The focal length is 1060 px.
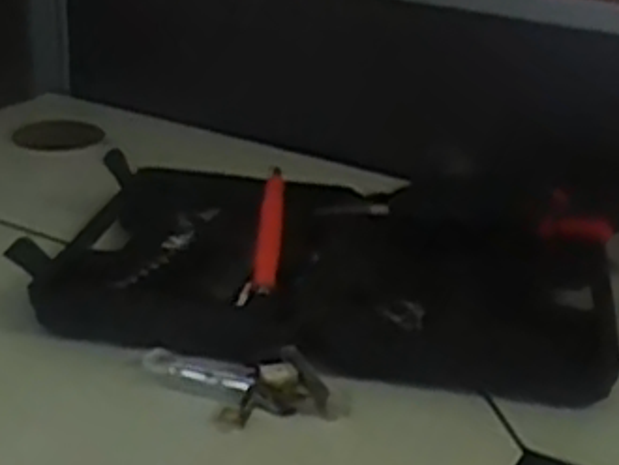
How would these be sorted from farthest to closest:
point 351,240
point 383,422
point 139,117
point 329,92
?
point 139,117, point 329,92, point 351,240, point 383,422

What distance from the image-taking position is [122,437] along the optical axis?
0.57 meters

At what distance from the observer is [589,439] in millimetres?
532

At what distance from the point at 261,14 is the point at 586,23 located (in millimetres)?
286

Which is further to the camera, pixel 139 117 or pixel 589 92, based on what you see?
pixel 139 117

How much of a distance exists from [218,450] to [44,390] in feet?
0.38

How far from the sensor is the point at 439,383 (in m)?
0.58

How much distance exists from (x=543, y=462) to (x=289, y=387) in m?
0.14

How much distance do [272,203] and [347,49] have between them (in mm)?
168

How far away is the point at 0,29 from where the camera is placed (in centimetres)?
100.5

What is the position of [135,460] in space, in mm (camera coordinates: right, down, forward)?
(-92, 121, 562)

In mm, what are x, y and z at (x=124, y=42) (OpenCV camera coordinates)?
(-171, -176, 976)

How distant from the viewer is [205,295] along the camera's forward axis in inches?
25.10

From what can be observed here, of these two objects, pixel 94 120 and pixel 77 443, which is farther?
pixel 94 120

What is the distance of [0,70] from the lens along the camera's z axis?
3.327 feet

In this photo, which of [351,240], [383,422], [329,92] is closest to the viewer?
[383,422]

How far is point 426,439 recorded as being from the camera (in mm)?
545

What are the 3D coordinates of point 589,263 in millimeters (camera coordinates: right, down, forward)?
(181, 20, 683)

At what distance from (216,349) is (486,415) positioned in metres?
0.16

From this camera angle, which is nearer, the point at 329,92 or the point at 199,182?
the point at 199,182

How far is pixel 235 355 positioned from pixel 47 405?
10.8 cm

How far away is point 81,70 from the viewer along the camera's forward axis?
101.6 cm

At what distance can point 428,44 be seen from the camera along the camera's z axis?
806mm
